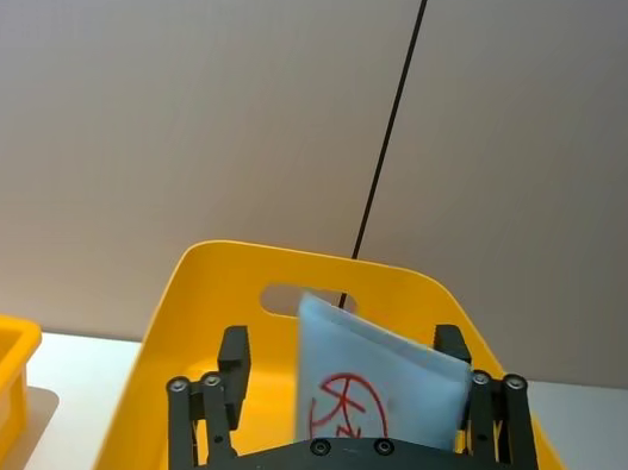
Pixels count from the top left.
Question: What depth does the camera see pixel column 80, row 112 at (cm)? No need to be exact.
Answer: The estimated depth of pixel column 80, row 112 from the camera is 33 centimeters.

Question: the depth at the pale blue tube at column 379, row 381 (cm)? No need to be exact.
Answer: From where the picture was taken, the pale blue tube at column 379, row 381 is about 15 centimeters away.

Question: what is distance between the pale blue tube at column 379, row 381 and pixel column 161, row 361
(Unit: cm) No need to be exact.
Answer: The direct distance between the pale blue tube at column 379, row 381 and pixel column 161, row 361 works out to 17 centimeters.

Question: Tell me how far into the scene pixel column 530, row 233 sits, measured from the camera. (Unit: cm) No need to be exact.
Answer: The camera is separated from pixel column 530, row 233 by 41 centimeters.

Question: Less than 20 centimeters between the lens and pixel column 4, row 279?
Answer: no

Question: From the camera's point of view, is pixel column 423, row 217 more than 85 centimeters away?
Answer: no

